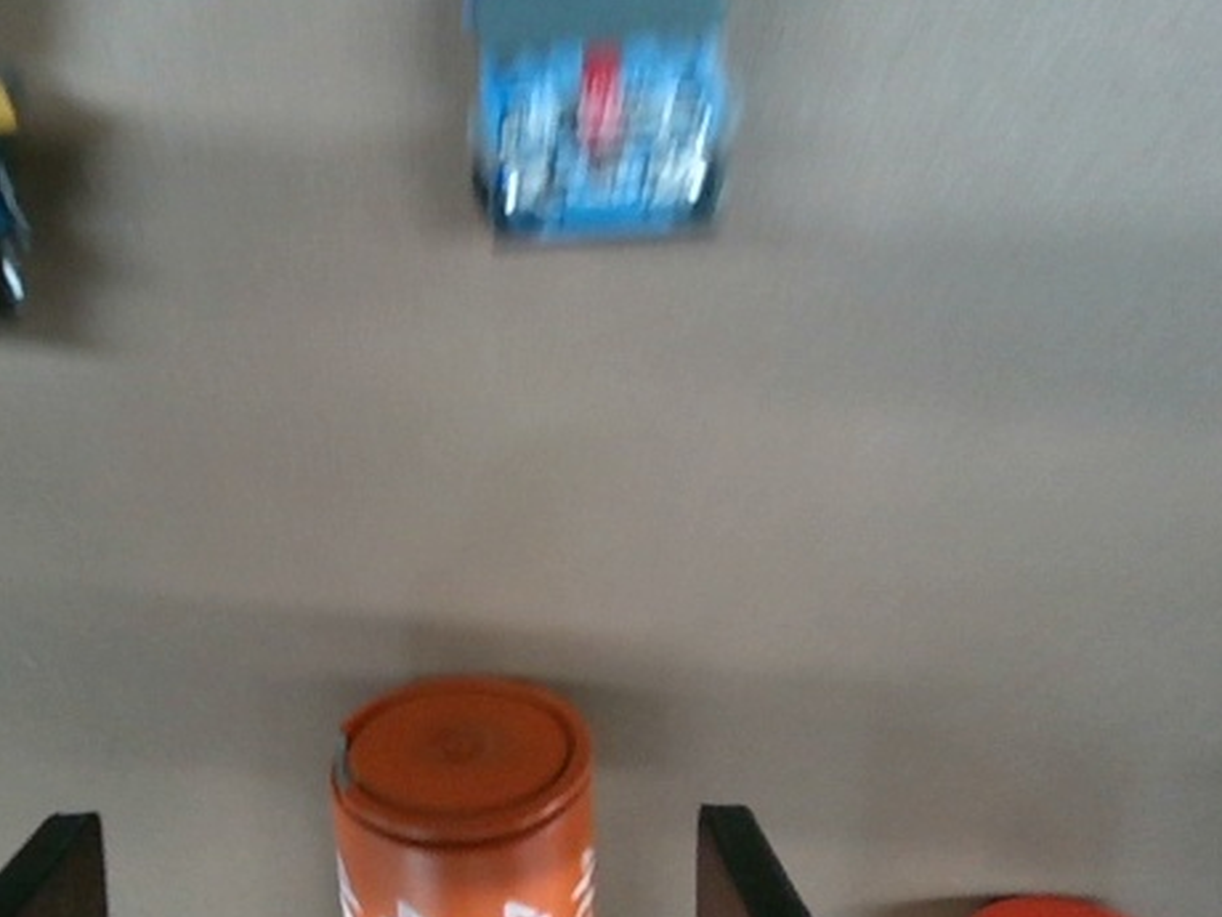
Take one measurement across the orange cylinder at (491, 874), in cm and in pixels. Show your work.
True size: about 4.1 cm
Edges: (338, 874), (593, 874)
Size in pixels = 593 - 338 = 255 px
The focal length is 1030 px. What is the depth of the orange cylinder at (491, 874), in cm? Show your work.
Distance = focal length * true size / size in pixels = 1030 * 4.1 / 255 = 16.6 cm
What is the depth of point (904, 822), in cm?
20.0
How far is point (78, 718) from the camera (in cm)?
20.1
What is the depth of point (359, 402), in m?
0.178
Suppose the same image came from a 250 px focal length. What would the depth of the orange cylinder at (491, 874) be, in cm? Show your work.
Distance = focal length * true size / size in pixels = 250 * 4.1 / 255 = 4.0 cm
